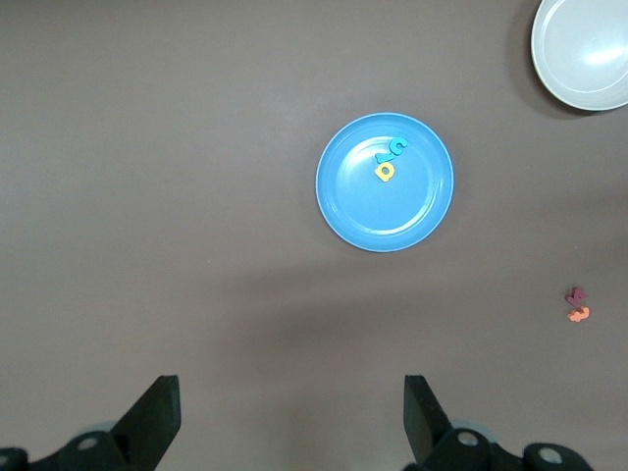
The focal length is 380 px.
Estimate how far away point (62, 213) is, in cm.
56.9
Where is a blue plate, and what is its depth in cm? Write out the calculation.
Position in the image: (385, 174)
Edge pixels: (335, 231), (434, 133)
Apparent size = √((434 − 335)² + (231 − 133)²) = 139 px
Actual size ≈ 19.7 cm
Depth = focal length × actual size ÷ apparent size = 380 × 19.7 ÷ 139 = 53.9 cm
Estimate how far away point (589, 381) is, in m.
0.609
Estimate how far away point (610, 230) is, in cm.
57.4
